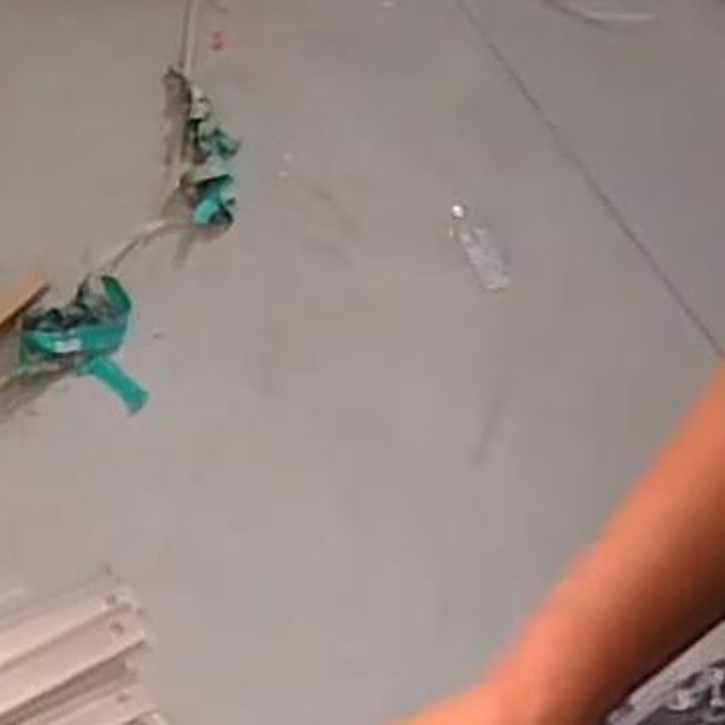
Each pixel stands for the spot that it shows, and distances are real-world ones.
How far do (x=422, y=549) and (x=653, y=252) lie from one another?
0.530 metres

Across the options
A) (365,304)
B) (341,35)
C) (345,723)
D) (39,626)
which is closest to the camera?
(39,626)

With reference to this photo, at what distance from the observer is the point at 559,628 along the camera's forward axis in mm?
447

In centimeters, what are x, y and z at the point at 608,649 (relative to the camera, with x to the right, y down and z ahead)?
(8.3, 9.8, 44.9)

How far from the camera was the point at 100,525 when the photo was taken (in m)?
1.509

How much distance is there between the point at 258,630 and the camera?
1488mm

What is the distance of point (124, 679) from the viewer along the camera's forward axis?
0.534m

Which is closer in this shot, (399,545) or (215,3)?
(399,545)

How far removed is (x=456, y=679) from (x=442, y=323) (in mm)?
441

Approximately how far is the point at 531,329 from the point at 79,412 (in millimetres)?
589

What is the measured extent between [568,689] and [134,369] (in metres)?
1.185

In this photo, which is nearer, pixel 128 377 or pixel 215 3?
pixel 128 377

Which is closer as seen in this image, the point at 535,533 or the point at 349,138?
the point at 535,533

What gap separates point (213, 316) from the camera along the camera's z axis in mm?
1600

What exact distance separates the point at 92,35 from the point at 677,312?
910mm

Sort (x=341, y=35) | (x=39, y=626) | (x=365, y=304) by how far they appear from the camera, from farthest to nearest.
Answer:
1. (x=341, y=35)
2. (x=365, y=304)
3. (x=39, y=626)

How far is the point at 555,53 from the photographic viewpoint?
183.0 cm

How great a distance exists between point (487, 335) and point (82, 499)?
1.825ft

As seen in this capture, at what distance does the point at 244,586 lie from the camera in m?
1.509

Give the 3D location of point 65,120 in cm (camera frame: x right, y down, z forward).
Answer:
(-42.9, -35.1, 176.1)

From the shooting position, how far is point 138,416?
5.100ft

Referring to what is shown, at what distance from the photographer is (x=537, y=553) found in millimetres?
1545

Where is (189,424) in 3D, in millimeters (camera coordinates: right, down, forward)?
(-217, 77, 1558)
